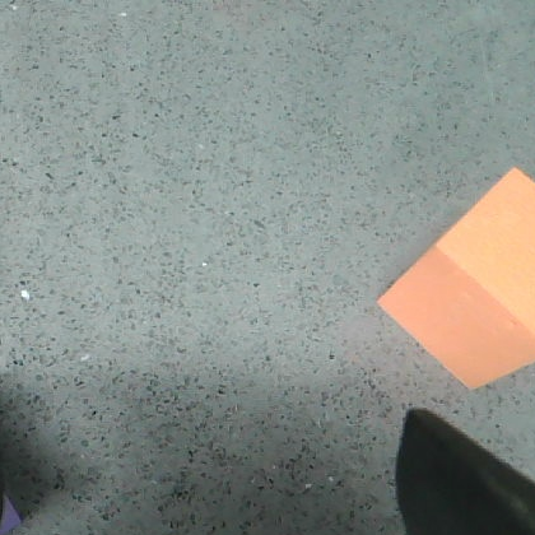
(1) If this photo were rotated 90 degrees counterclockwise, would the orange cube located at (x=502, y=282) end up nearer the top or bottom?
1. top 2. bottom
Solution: 1
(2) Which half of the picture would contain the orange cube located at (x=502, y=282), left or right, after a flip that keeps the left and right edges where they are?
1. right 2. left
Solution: 1
